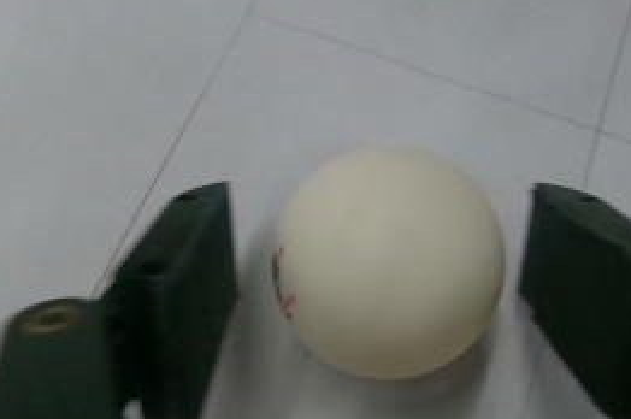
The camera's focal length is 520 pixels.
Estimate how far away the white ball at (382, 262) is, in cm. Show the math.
True size ~ 3.7 cm
Endpoints: (273, 262), (504, 262)
Size in pixels = 504 - 273 = 231 px
Depth = focal length * true size / size in pixels = 520 * 3.7 / 231 = 8.3 cm
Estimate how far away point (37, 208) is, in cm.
11.6
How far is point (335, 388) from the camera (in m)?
0.105
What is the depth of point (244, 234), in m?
0.115
